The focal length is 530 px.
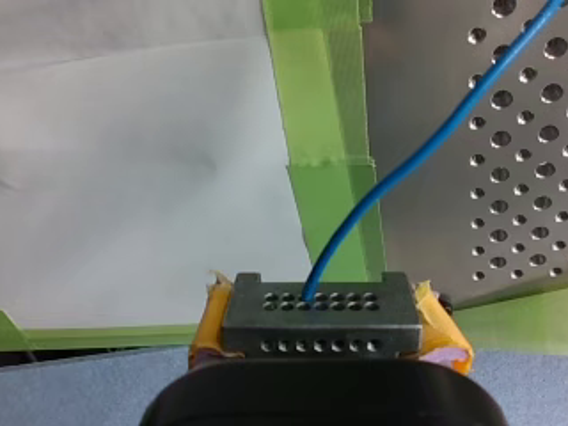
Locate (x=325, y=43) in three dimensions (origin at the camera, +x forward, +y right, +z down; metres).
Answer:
(0.225, 0.018, -0.071)

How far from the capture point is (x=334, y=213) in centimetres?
28.6

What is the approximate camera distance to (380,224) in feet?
0.940

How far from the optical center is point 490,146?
0.802 feet

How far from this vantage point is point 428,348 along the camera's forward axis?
0.111m

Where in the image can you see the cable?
(428,148)

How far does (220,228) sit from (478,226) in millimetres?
142

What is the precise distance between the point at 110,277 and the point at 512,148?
25.8 centimetres

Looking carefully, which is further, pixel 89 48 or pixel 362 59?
pixel 89 48

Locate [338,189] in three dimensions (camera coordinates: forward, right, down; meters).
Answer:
(0.274, 0.028, -0.012)

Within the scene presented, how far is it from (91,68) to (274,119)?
88 mm

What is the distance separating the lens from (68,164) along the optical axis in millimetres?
299

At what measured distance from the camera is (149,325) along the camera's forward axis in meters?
0.388

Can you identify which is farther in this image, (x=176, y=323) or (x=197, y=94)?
(x=176, y=323)

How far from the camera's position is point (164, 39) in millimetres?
240

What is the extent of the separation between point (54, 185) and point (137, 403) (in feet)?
0.661

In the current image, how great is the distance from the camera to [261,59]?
235mm

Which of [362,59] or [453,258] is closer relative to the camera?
[362,59]
